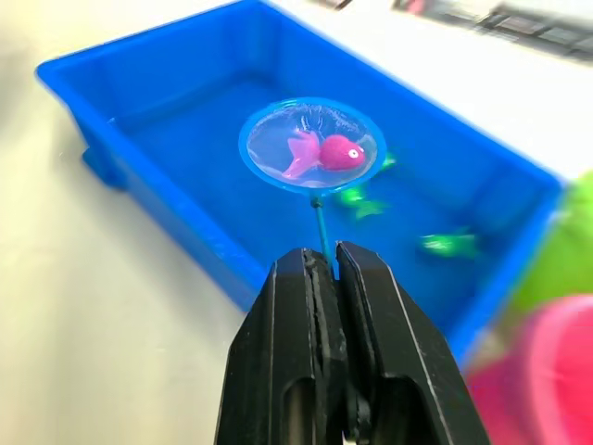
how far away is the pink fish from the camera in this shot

The pink fish lies at roughly 205 millimeters from the camera.

